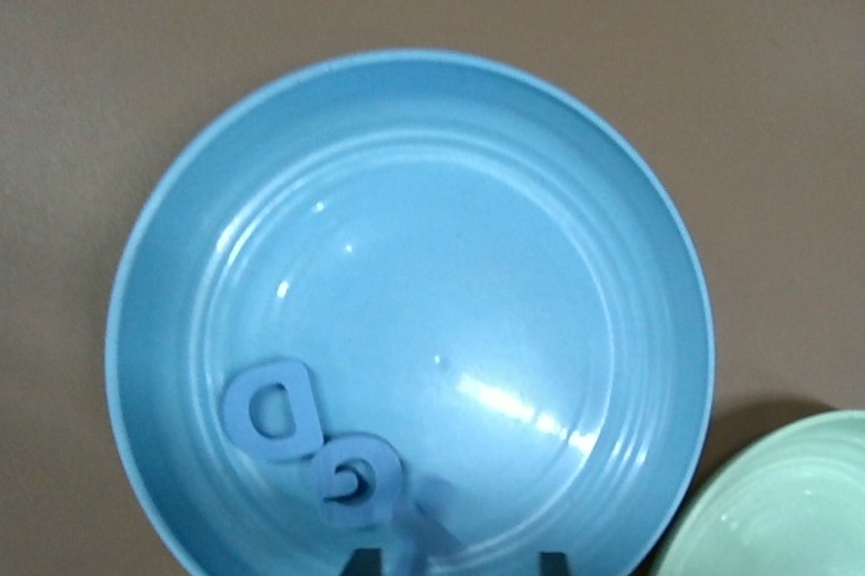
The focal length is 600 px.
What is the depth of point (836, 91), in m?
0.267
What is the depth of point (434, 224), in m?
0.209
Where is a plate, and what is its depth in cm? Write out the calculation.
Pixel: (411, 233)
Edges: (124, 257), (698, 451)
Size in the image = √((698 - 124)² + (451 - 257)²) = 606 px
True size ≈ 19.4 cm
Distance from the camera = focal length × true size / size in the image = 600 × 19.4 / 606 = 19.2 cm
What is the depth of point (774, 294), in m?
0.260
